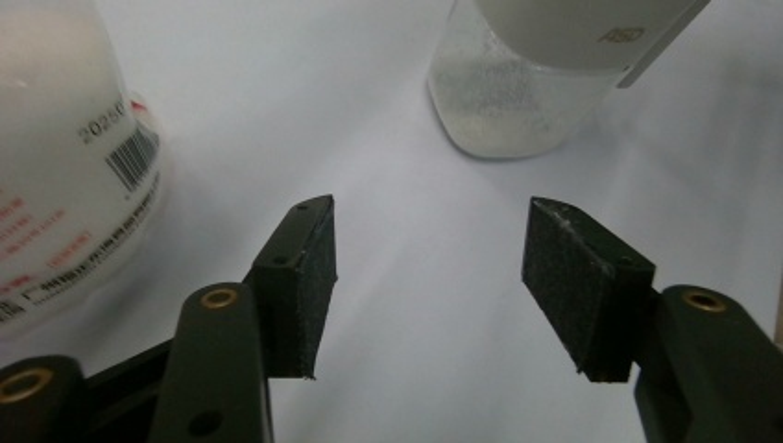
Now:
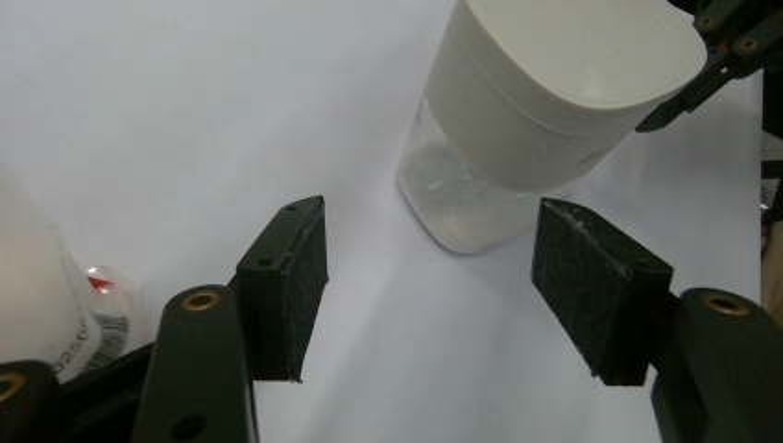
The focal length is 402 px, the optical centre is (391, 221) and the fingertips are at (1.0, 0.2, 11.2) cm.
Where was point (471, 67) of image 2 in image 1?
out of view
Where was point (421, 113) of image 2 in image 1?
[455, 8]
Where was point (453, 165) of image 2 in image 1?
[486, 69]
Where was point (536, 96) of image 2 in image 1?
out of view
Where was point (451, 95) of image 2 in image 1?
out of view
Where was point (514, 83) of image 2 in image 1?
out of view
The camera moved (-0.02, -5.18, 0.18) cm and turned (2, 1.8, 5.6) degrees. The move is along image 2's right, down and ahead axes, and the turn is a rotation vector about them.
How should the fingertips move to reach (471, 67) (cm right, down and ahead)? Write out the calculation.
Same point in image 1: out of view, so can't triangulate
Depth by eye ≈ 14.2 cm
Right of the camera = (x - centre x) * depth / focal length = (471 - 391) * 14.2 / 402 = 2.8 cm
Down from the camera = (y - centre y) * depth / focal length = (67 - 221) * 14.2 / 402 = -5.4 cm
Offset = (right, down, depth) - fingertips = (2.8, -5.4, 14.2) - (1.0, 0.2, 11.2) = (1.8, -5.6, 3.0) cm
Between the fingers? no
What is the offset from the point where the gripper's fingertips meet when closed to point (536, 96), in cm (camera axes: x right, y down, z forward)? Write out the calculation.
Same point in image 1: out of view, so can't triangulate
Depth by eye ≈ 13.5 cm
Right of the camera = (x - centre x) * depth / focal length = (536 - 391) * 13.5 / 402 = 4.9 cm
Down from the camera = (y - centre y) * depth / focal length = (96 - 221) * 13.5 / 402 = -4.2 cm
Offset = (right, down, depth) - fingertips = (4.9, -4.2, 13.5) - (1.0, 0.2, 11.2) = (3.9, -4.4, 2.3) cm
Between the fingers? no
